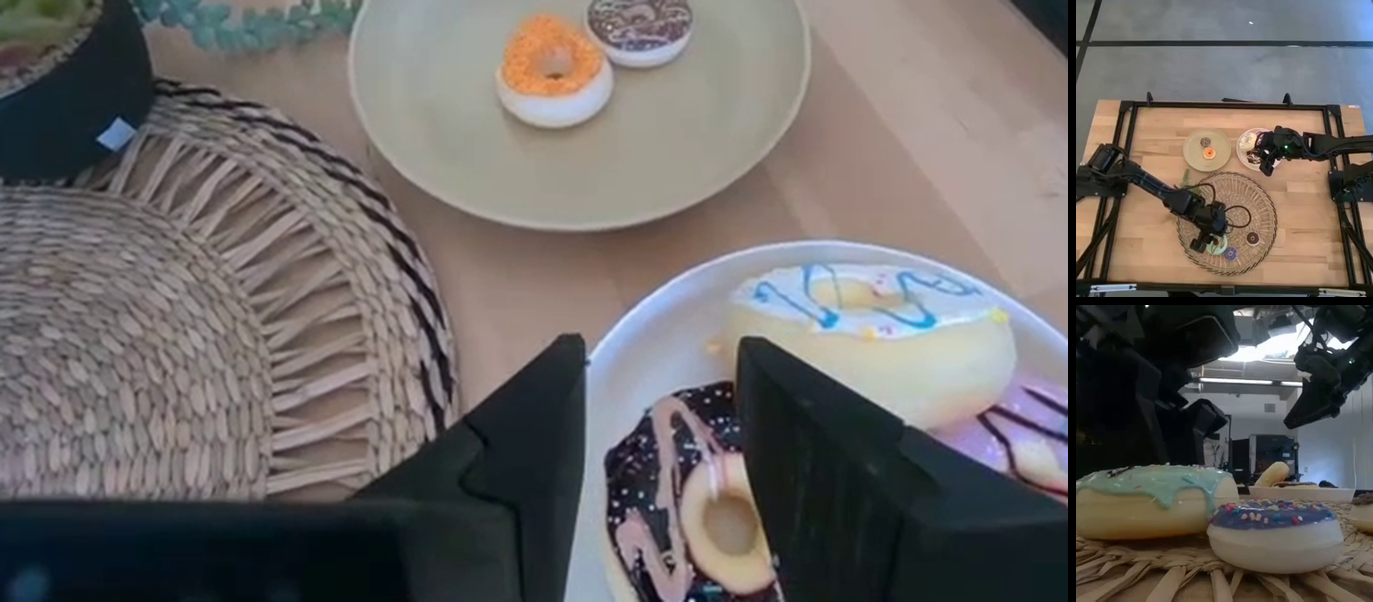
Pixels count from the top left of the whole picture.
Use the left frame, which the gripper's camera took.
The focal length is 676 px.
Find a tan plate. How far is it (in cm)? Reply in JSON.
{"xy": [705, 127], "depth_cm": 28.9}
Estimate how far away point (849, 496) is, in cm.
7.1
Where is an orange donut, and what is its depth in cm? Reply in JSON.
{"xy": [557, 67], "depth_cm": 28.3}
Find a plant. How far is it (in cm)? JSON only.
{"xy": [24, 42], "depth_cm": 22.7}
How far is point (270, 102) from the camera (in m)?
0.310
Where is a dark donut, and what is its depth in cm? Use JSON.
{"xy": [695, 509], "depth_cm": 19.3}
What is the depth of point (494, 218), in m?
0.249
